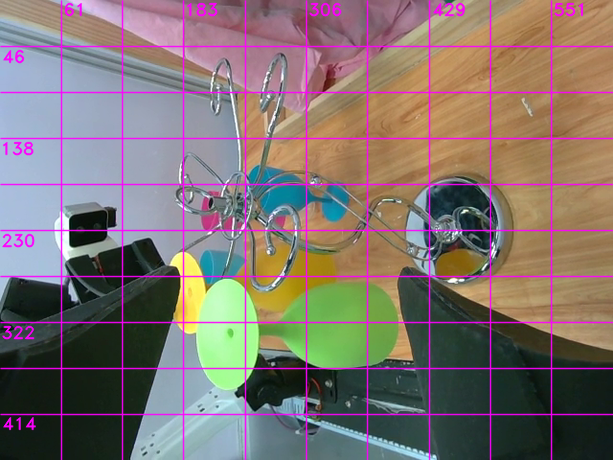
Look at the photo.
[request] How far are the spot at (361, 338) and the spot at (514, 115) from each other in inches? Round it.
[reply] 13 inches
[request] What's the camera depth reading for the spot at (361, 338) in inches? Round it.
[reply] 13 inches
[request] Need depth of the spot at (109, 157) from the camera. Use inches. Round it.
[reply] 36 inches
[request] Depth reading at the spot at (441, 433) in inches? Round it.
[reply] 4 inches
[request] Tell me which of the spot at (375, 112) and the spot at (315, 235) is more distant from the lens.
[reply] The spot at (315, 235)
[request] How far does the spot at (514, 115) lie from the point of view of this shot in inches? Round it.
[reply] 17 inches
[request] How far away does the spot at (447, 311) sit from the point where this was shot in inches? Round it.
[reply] 4 inches
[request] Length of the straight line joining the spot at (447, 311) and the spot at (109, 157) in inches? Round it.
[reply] 38 inches
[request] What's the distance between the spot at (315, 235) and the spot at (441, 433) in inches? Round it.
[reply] 25 inches
